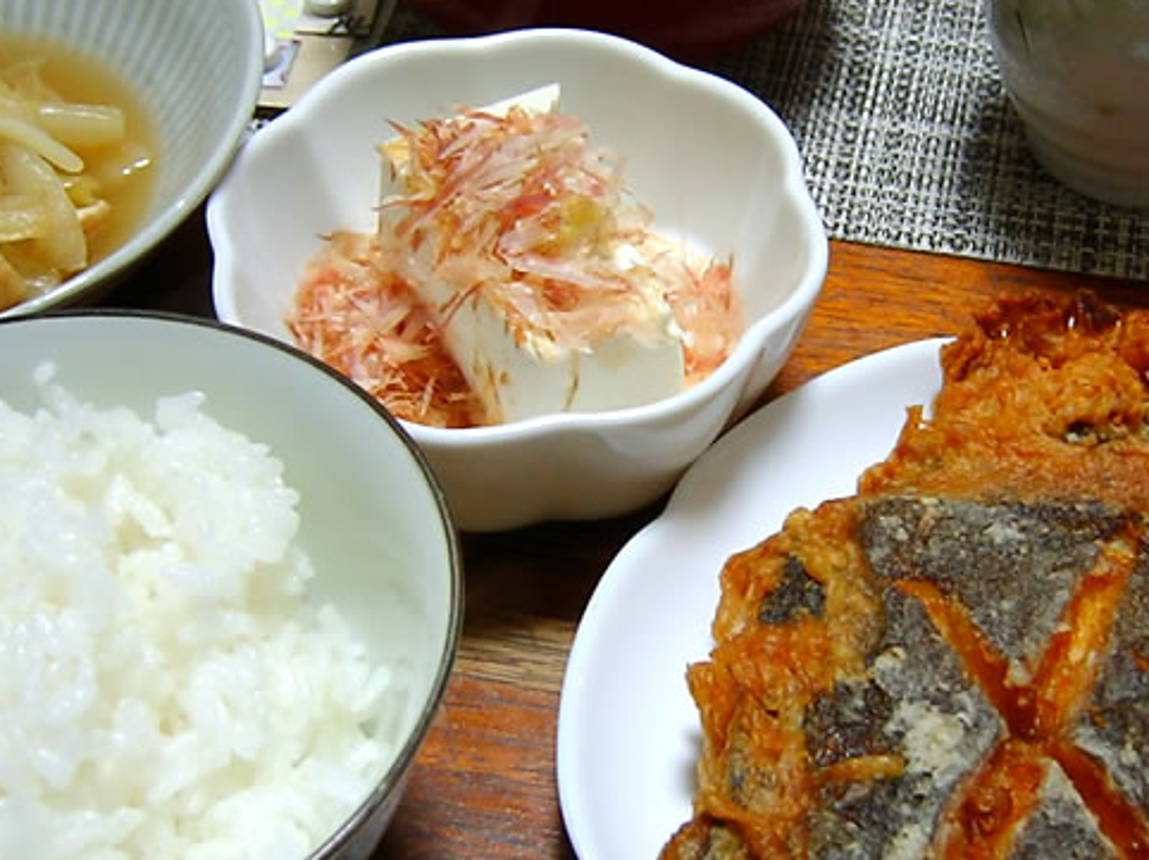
Input: Give me a length estimate for the chilled tofu. No need to be exact.
Output: Roughly 62 mm at its longest.
Input: For the white ceramic bowl at 666,167, is its width over 200 mm? Yes or no?
Output: no
Input: From where this photo was taken, how far away is the white rice? No need to be exact.
Output: That's 292 mm.
Input: Depth to the chilled tofu, please. No need to be exact.
Output: The depth is 364 mm.
Input: Estimate the camera's range to the white ceramic bowl at 666,167. No need to be exact.
Output: Looks like 403 mm.
